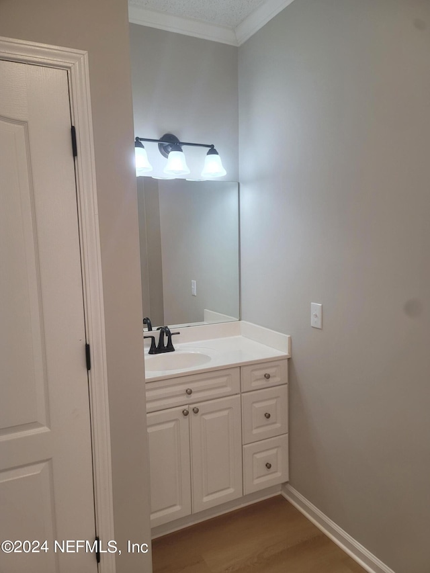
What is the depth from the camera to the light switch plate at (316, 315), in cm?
204.5
